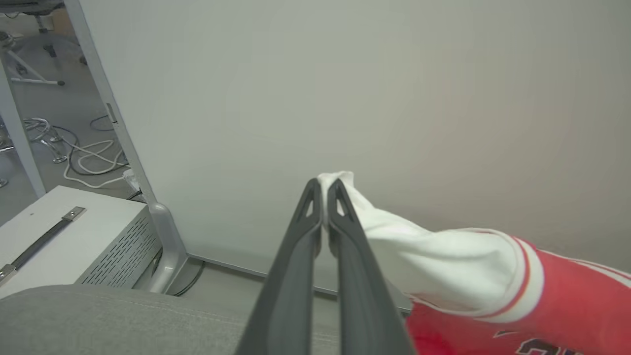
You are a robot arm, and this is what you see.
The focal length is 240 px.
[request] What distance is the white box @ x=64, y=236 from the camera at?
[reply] 468 mm
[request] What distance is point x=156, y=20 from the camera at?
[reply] 266 mm
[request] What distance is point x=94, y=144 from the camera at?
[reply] 997 mm
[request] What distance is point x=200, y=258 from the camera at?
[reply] 539 mm
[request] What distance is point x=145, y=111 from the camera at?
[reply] 345 mm
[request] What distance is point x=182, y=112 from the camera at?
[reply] 331 mm
